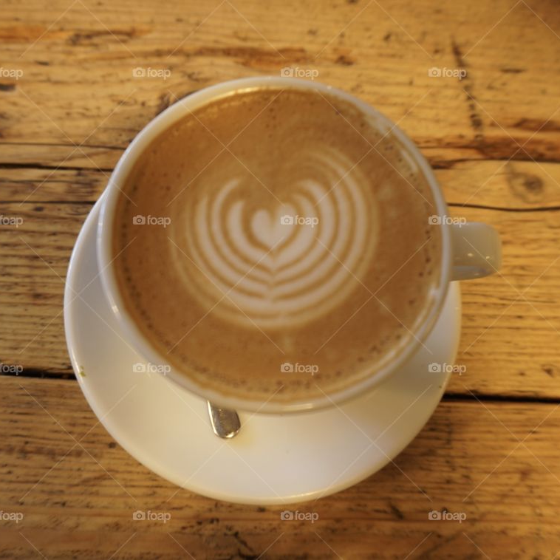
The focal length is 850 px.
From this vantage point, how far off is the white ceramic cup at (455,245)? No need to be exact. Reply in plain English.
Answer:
The depth is 262 millimeters.
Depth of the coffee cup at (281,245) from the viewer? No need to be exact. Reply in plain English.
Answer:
About 261 millimeters.
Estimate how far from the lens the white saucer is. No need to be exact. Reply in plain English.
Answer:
Its depth is about 274 millimeters.
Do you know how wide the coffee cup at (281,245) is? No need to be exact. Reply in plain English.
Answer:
I'd put it at 102 millimeters.
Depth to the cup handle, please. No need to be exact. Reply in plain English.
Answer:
It's about 261 millimeters away.
